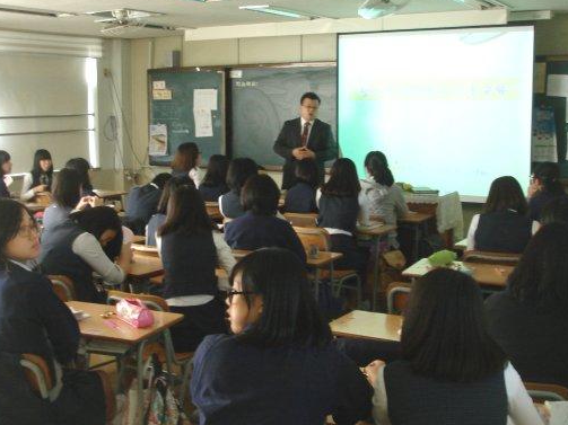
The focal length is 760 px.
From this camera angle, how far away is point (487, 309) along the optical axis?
2.74 meters

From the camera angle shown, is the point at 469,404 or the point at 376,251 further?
the point at 376,251

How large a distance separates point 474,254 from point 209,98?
548 centimetres

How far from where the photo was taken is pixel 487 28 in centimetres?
730

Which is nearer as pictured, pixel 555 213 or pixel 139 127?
pixel 555 213

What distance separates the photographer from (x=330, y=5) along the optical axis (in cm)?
684

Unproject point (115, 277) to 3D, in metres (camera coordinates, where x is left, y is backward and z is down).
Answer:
(0.89, -4.00, 0.35)

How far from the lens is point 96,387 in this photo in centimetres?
296

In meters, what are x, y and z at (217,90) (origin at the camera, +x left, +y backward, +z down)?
(0.81, -9.24, -1.49)

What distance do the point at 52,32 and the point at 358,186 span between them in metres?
5.10

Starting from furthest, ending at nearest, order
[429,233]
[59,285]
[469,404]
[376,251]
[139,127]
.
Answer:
[139,127], [429,233], [376,251], [59,285], [469,404]

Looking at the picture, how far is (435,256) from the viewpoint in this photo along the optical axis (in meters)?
4.24

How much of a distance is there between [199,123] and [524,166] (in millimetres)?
4044

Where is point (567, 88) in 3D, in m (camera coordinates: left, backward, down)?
(-2.71, -7.26, -1.19)

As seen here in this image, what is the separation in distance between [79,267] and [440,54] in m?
4.96

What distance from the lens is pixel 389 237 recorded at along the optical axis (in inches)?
248

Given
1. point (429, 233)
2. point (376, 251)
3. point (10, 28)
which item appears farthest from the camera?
point (10, 28)

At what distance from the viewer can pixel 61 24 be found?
8.21 meters

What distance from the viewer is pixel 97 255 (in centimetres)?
391

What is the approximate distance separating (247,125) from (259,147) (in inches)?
11.8

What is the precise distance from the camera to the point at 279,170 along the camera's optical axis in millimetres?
9061

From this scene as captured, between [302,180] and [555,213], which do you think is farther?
[302,180]

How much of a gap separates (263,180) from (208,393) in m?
2.73
